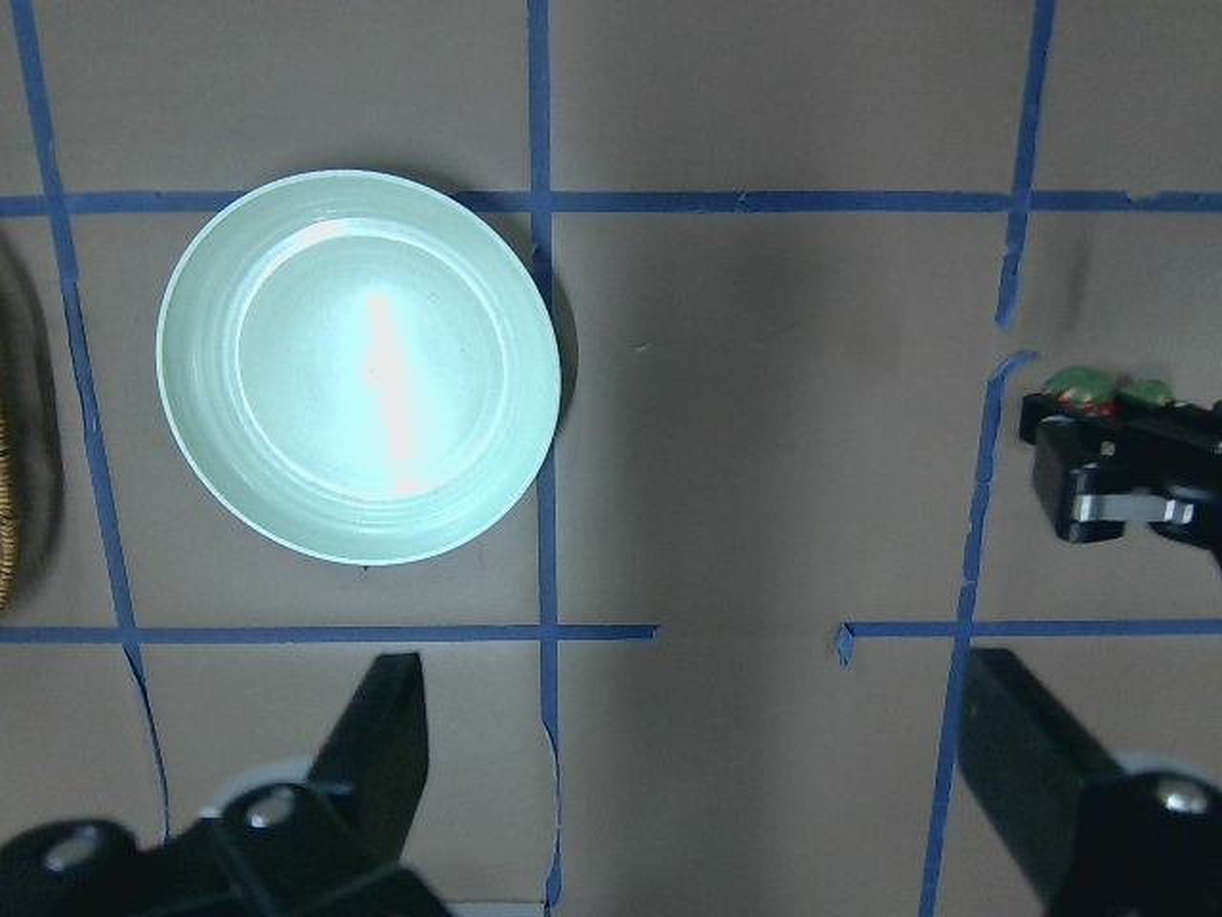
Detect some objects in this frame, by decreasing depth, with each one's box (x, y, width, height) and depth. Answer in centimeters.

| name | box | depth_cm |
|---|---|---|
| brown woven basket | [0, 403, 19, 206] | 46.0 |
| light green plate | [157, 172, 402, 393] | 45.9 |

